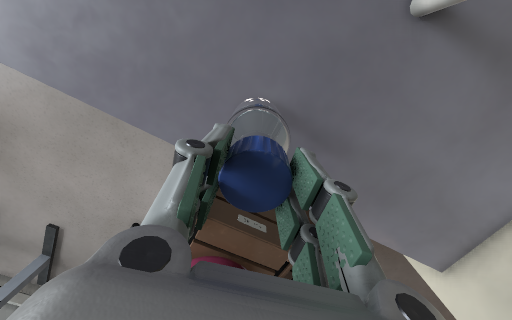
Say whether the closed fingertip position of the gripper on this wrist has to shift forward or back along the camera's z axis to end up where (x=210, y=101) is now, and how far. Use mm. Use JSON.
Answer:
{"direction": "forward", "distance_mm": 141}

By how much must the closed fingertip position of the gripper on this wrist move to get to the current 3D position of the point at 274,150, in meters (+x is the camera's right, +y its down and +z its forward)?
(0.012, -0.019, -0.006)

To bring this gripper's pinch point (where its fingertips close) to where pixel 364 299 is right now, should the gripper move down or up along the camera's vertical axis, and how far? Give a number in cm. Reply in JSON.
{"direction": "down", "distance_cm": 2.2}

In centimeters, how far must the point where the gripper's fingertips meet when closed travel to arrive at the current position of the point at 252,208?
2.0

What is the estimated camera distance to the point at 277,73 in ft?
0.838

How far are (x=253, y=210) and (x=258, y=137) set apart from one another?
0.163 ft

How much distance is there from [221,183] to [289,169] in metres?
0.044

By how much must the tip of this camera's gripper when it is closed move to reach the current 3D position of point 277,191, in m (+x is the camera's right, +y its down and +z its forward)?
(0.014, 0.007, -0.002)

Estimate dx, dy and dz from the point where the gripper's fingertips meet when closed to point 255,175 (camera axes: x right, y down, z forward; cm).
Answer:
(0.0, -0.4, -0.7)

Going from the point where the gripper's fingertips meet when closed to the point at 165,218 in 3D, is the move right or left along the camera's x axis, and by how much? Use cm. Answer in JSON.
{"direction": "left", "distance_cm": 2.3}

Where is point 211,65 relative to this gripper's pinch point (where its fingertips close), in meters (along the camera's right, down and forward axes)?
(-0.057, -0.134, 0.123)

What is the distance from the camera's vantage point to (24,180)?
1329 mm

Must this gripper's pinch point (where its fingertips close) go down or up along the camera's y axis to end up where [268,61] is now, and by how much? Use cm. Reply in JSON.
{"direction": "up", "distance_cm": 13.8}

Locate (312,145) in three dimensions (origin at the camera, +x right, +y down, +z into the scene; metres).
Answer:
(0.085, -0.022, 0.294)

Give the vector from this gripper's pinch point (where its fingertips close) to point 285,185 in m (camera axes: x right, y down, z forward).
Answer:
(0.019, 0.003, -0.004)

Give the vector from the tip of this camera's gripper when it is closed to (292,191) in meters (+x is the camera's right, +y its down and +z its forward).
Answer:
(0.026, 0.009, 0.010)

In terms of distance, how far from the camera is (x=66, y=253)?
1595 mm

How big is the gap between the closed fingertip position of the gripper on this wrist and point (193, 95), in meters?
0.190

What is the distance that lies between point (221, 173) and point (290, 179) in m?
0.043

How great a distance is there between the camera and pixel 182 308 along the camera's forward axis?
0.028 meters
